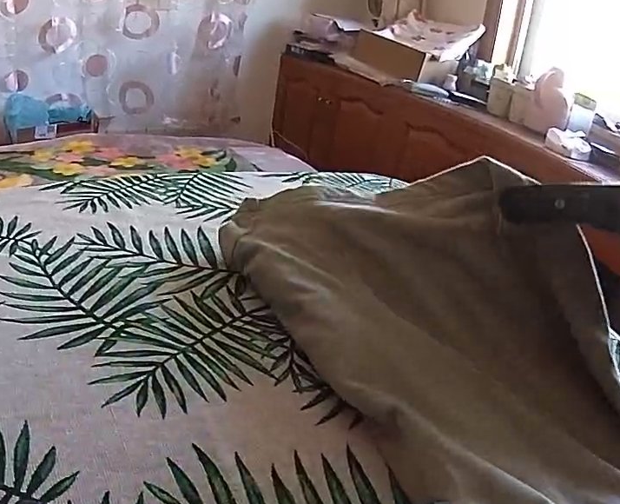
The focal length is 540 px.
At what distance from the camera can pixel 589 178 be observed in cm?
126.2

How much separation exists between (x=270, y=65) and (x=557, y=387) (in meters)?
2.191

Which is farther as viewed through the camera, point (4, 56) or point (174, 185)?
point (4, 56)

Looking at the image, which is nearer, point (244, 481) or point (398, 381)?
point (244, 481)

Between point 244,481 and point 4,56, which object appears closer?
point 244,481

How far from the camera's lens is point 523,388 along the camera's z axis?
240 mm

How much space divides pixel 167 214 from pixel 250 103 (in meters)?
1.993

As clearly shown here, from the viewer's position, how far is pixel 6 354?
0.677 feet

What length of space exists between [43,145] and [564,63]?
1.772 m

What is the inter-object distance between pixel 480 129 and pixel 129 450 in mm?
1549

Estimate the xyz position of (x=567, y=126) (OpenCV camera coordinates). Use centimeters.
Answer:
(82.8, -43.9, 157.0)

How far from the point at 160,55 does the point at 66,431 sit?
203.6cm

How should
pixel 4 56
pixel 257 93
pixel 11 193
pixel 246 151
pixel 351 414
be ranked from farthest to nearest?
pixel 257 93 > pixel 4 56 > pixel 246 151 > pixel 11 193 > pixel 351 414

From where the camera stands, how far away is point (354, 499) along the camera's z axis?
0.593 feet

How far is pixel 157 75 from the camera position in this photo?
6.527 ft

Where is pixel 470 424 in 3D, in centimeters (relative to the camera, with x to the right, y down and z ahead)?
(7.0, 7.0, 21.4)

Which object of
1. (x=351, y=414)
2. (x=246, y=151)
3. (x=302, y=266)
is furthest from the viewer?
(x=246, y=151)

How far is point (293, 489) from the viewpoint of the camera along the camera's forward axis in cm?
17.8

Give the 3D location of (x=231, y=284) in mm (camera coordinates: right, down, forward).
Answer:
(-44, 18, 298)

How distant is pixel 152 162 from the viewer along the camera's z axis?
4.033ft

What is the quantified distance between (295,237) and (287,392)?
0.098 meters

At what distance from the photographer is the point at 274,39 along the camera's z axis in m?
2.189

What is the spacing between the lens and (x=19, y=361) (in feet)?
0.672
